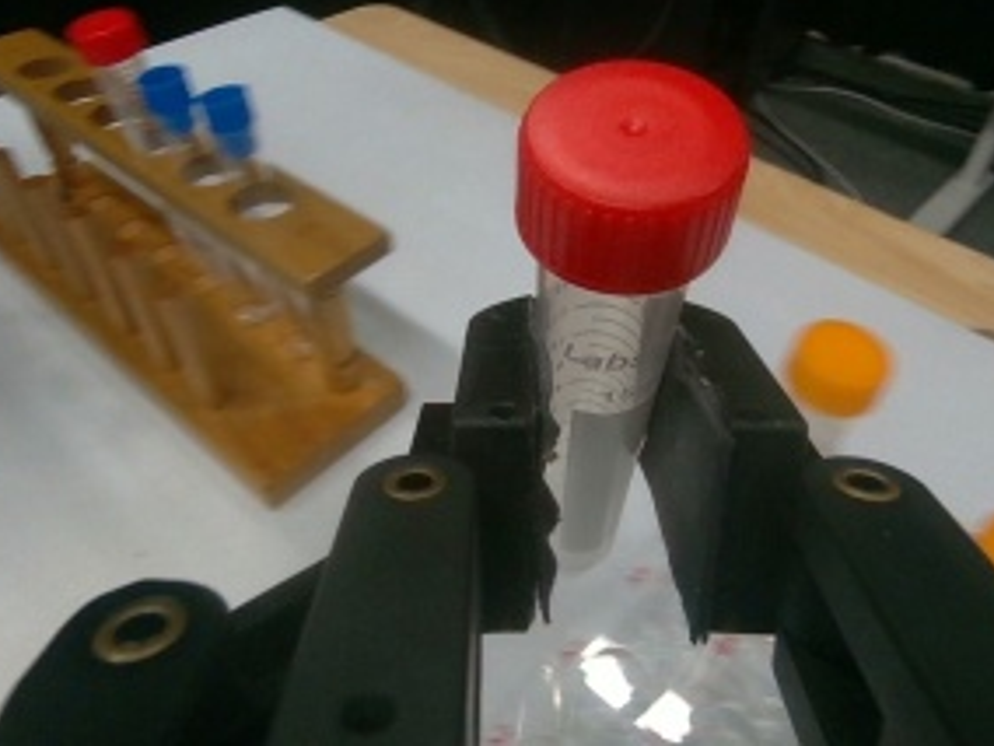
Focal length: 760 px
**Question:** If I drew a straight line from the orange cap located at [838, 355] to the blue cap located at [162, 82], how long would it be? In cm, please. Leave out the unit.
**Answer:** 21.9

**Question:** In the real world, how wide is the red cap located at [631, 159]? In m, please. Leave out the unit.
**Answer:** 0.018

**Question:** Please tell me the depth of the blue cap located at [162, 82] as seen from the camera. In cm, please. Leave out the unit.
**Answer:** 24.6

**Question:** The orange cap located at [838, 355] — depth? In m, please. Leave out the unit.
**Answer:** 0.164

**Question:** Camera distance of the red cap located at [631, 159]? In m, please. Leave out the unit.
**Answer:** 0.061

